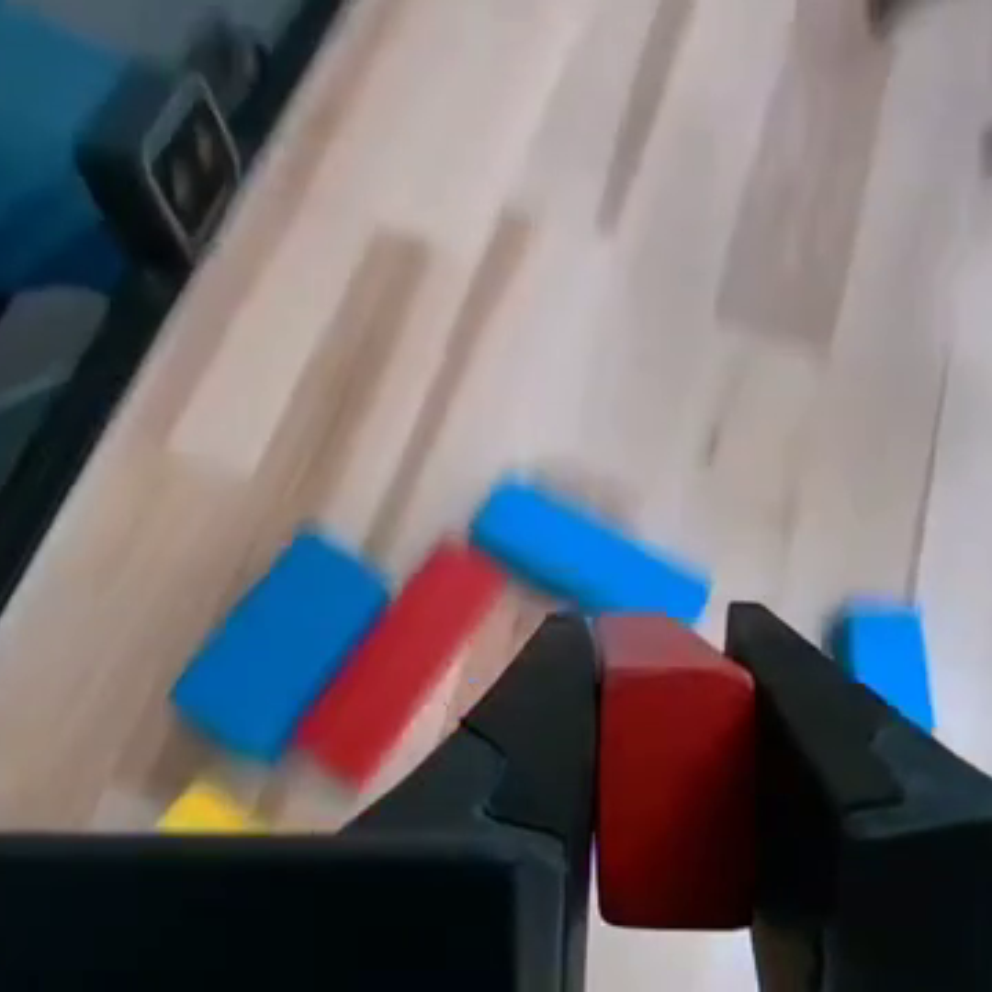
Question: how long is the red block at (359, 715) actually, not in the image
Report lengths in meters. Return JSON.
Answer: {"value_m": 0.075}

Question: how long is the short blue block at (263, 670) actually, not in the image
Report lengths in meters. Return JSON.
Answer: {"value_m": 0.061}

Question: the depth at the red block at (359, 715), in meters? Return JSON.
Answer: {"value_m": 0.253}

